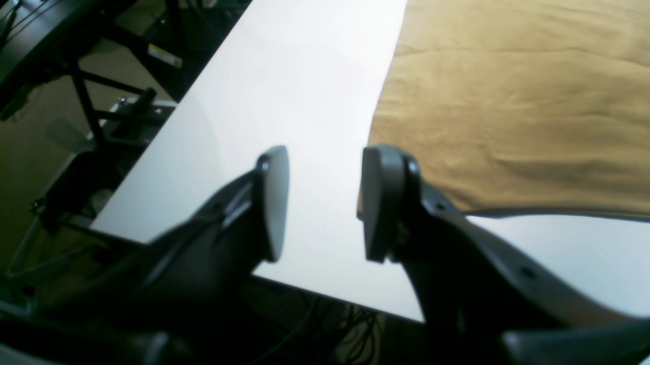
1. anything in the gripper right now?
No, it's open and empty
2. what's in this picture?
An open black gripper over a white tabletop with a tan cloth laid on it.
3. What distance is the spot at pixel x=286, y=233 from the camera at? In centimeters, please.
23.0
4. depth from camera for the spot @ x=507, y=101
In centimeters, please.
24.8
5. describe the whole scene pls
A dark two-fingered gripper reaches in from the bottom of the frame over a white table. A tan piece of fabric lies spread out on the right side of the table and runs out of frame. Past the table edge there's a dark floor area with black metal framing on the left and some loose cables below.
